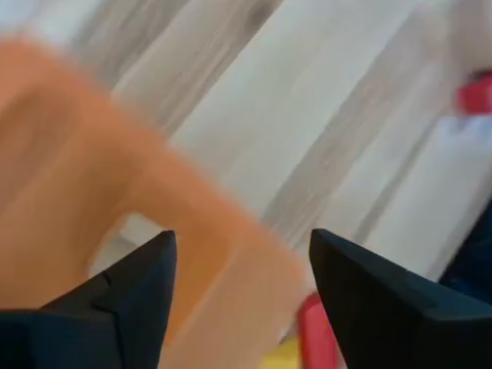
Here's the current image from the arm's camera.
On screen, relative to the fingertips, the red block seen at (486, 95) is higher.
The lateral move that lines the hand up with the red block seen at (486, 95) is 23.3 cm to the right.
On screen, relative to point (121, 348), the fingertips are higher.
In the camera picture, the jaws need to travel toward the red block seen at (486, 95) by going up.
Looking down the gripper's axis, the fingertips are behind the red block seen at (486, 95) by 20.7 cm.
